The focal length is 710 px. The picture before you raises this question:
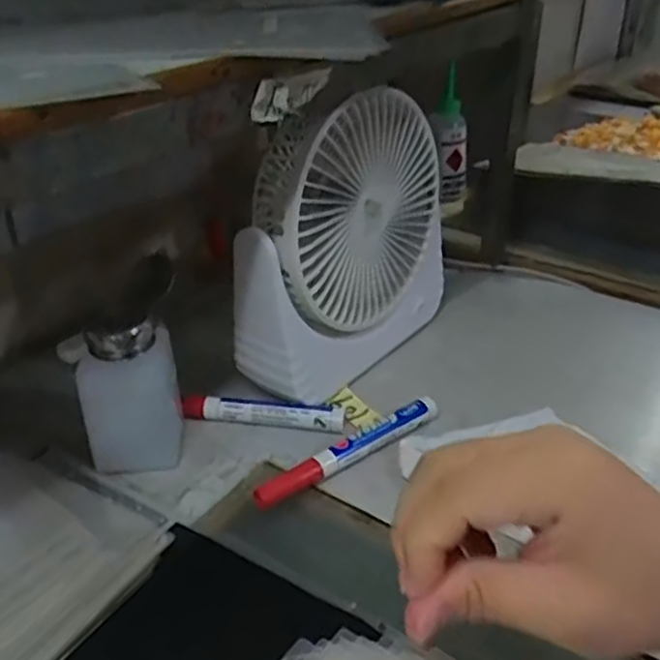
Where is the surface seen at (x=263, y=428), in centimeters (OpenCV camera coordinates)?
(-4.5, 6.7, 48.4)

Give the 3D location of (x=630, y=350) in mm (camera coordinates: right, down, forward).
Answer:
(239, 17, 560)

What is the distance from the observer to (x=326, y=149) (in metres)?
0.435

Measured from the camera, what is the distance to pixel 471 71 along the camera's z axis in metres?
0.750

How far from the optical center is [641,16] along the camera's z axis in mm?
1598

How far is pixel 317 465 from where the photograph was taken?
434 mm

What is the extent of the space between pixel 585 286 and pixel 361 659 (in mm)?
459

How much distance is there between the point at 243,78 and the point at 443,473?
199 mm

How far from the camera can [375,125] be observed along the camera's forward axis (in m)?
0.464

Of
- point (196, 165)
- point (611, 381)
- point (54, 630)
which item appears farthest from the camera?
point (196, 165)

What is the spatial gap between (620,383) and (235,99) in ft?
1.187

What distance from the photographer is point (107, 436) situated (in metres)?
0.434

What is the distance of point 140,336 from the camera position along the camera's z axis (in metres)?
0.425

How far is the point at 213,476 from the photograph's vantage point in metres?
0.451

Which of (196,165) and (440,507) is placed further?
(196,165)

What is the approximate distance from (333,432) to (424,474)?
22.9 centimetres

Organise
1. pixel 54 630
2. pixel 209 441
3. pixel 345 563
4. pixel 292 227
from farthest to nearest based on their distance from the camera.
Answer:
pixel 209 441
pixel 292 227
pixel 345 563
pixel 54 630

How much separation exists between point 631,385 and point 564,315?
9.8 cm

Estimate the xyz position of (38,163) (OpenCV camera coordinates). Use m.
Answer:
(-0.106, -0.061, 0.257)

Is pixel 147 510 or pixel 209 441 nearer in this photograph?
pixel 147 510

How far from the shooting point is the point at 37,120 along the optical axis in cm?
24.9

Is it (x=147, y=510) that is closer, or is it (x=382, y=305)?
(x=147, y=510)

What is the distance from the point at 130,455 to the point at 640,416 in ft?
1.144
